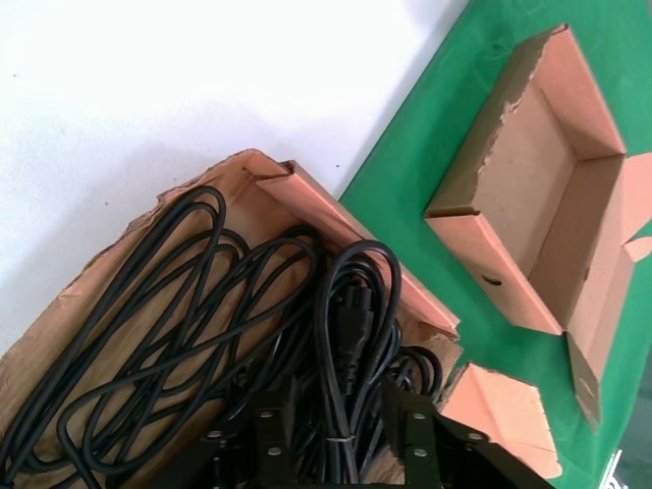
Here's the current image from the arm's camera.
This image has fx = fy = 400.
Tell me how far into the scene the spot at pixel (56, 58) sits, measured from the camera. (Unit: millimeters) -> 204 mm
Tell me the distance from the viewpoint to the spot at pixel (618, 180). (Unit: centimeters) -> 45.7 cm
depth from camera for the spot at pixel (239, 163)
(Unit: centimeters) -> 23.0 cm
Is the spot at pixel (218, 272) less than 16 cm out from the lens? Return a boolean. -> False
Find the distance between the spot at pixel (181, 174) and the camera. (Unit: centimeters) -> 23.9 cm
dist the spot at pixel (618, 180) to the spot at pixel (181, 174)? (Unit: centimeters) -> 47.8 cm
